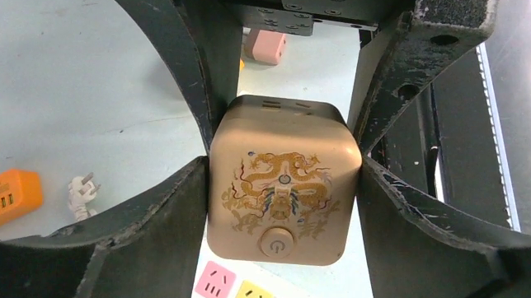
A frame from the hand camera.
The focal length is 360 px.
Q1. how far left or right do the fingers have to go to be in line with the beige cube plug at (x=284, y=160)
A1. I'd say 0.1 centimetres to the right.

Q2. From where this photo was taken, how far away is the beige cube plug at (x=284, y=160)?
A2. That's 13.1 centimetres.

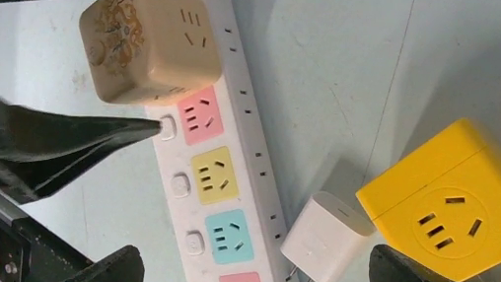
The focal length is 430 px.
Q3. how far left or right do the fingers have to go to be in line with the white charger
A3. I'd say 4.4 centimetres to the right.

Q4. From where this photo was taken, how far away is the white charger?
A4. That's 24.7 centimetres.

